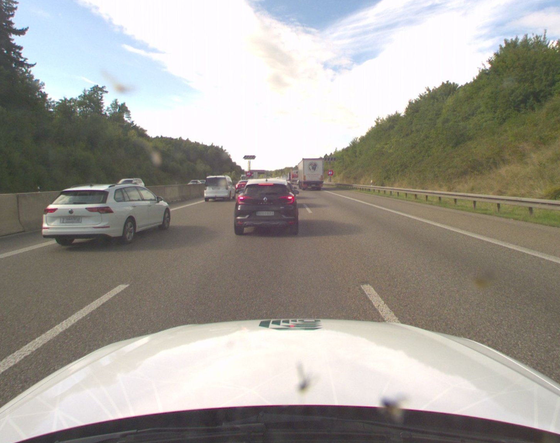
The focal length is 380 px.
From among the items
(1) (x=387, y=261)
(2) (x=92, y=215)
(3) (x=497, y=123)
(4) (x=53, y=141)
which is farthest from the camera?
(4) (x=53, y=141)

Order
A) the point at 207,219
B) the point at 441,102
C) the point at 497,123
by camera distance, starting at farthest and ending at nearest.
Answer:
the point at 441,102 > the point at 497,123 > the point at 207,219

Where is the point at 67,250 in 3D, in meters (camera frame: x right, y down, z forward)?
(-4.65, 0.59, 8.44)

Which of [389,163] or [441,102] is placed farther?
[441,102]

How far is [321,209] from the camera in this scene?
18.6 metres

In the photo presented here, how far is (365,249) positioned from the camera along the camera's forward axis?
821cm

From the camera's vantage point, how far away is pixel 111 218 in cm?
844

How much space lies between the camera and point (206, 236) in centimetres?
1033

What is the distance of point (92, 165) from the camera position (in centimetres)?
5757

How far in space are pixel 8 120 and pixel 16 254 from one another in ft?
186

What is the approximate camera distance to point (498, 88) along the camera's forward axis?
3685 centimetres

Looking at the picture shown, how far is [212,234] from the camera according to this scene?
10.6m

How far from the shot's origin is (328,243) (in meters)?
8.80

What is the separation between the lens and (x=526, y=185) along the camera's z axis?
19.1 metres

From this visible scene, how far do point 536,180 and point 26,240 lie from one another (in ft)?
72.4

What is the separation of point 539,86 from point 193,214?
30.7 metres

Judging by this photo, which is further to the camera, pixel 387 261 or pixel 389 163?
pixel 389 163

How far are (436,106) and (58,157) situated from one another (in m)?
52.8

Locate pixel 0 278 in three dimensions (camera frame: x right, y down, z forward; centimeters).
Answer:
(-446, 86, 619)

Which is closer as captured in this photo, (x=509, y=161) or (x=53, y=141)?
(x=509, y=161)

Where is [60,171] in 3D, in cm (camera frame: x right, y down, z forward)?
(-2962, -683, 5076)

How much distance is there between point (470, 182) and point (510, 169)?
2.86 m

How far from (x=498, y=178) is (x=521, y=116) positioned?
9551mm
